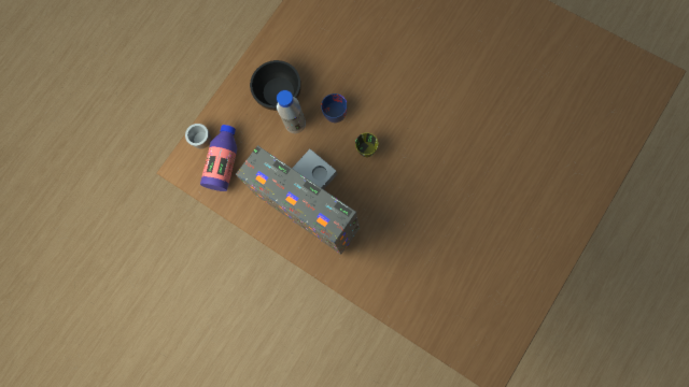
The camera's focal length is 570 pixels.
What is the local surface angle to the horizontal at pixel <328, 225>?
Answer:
About 0°.
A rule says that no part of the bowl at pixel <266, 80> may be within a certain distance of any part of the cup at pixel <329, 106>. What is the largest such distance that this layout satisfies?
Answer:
About 5.2 cm.
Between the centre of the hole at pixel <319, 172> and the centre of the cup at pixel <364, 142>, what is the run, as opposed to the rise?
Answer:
About 11.2 cm.
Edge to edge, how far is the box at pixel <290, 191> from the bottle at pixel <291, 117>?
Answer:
About 8.8 cm.
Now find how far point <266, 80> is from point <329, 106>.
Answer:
About 15.1 cm.
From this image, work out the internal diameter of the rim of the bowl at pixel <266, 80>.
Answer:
About 9.7 cm.
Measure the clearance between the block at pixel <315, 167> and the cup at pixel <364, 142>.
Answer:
About 5.9 cm.
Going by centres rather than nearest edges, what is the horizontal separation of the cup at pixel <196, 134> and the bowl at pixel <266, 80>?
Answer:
About 19.4 cm.
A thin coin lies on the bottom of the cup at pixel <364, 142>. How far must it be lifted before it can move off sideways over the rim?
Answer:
About 3.6 cm.
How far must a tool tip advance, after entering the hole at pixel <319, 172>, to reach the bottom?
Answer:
About 1.5 cm.
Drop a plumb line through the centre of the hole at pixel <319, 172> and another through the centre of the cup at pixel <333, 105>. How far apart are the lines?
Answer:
About 14.4 cm.
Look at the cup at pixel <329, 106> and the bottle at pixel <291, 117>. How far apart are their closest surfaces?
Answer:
About 3.9 cm.
